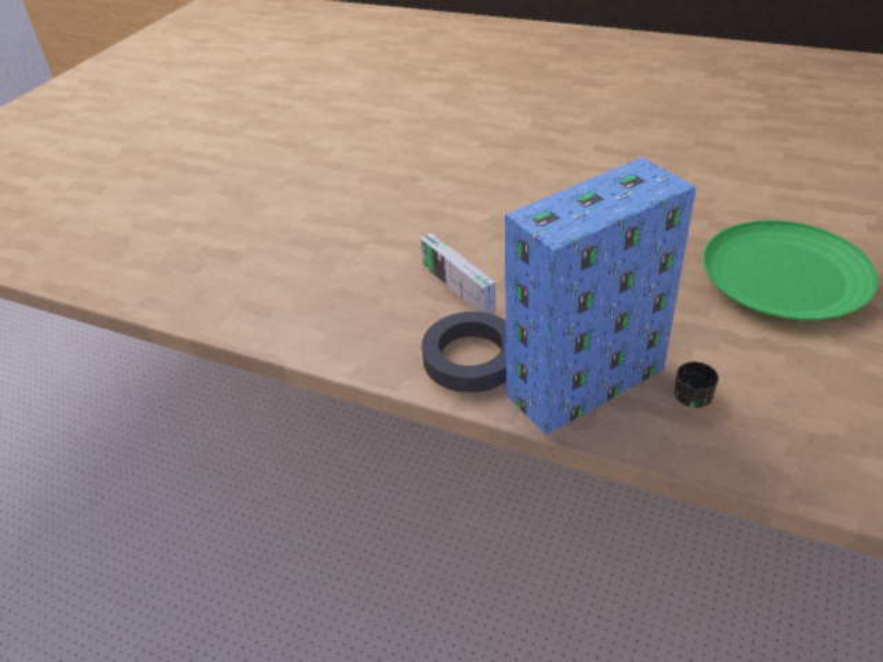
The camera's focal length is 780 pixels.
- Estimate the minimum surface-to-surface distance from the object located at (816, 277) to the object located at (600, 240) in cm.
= 13.9
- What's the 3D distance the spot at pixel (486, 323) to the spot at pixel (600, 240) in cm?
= 26.5
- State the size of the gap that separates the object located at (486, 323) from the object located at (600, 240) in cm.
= 1.7
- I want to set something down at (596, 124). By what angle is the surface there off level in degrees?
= 0
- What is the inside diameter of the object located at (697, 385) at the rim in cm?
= 4.1
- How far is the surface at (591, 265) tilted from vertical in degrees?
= 0
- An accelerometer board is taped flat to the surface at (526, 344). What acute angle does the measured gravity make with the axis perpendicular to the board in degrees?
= 90
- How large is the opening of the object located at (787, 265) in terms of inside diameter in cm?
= 20.4
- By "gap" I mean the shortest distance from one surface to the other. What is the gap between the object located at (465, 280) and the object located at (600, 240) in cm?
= 12.7
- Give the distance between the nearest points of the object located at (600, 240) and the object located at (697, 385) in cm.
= 2.5
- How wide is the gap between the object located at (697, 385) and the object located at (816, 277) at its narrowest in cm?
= 13.2
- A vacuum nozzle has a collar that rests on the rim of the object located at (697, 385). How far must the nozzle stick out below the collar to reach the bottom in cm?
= 2.2
